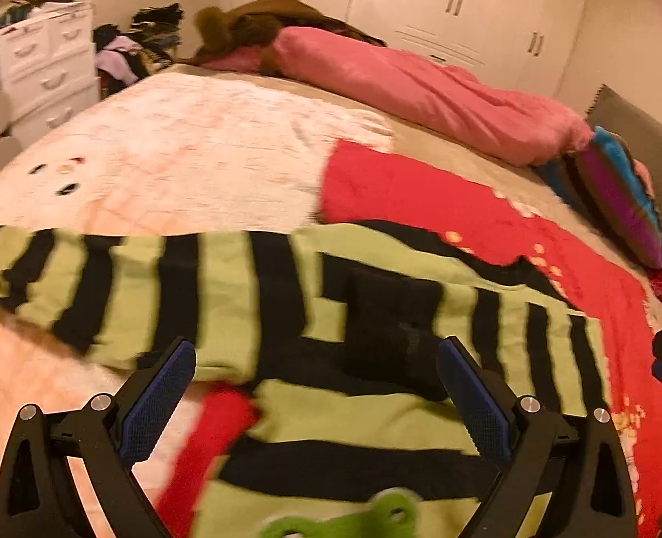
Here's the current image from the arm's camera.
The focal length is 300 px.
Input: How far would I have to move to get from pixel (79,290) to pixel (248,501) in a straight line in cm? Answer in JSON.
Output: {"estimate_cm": 22.0}
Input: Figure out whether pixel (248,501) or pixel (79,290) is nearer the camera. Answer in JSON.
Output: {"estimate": "pixel (248,501)"}
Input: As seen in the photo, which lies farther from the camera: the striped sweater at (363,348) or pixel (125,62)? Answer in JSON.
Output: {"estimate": "pixel (125,62)"}
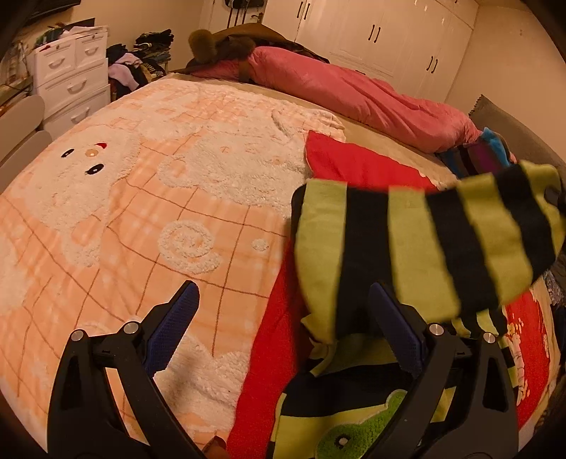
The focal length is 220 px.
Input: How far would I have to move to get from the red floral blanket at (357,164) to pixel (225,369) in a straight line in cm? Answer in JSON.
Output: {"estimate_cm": 37.5}
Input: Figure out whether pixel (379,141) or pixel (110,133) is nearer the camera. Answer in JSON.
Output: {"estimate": "pixel (110,133)"}
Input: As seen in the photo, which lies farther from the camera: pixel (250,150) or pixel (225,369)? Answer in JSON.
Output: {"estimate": "pixel (250,150)"}
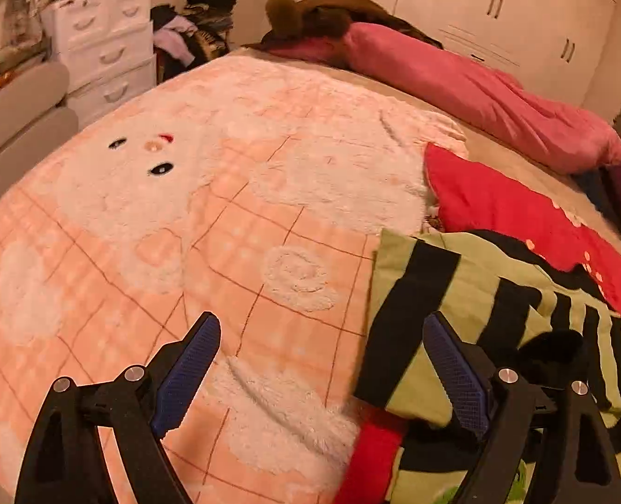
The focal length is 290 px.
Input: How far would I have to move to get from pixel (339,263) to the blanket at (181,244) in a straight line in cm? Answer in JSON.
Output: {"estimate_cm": 15.5}
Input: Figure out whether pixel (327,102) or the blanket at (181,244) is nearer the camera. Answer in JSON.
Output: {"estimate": "blanket at (181,244)"}
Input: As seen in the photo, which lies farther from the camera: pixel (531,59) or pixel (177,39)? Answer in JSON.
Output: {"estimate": "pixel (531,59)"}
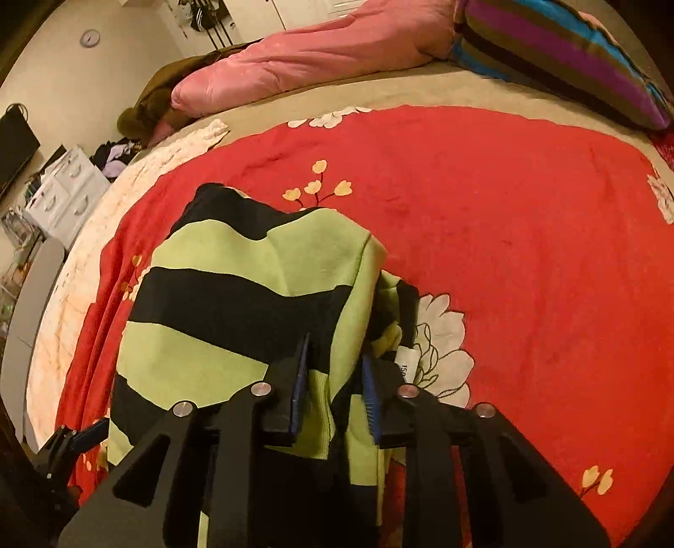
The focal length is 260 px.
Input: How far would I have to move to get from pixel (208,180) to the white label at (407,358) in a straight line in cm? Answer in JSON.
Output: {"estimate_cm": 32.6}
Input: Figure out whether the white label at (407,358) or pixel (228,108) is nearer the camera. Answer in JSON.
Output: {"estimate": "white label at (407,358)"}
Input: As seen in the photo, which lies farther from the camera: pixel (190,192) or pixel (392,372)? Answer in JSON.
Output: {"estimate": "pixel (190,192)"}
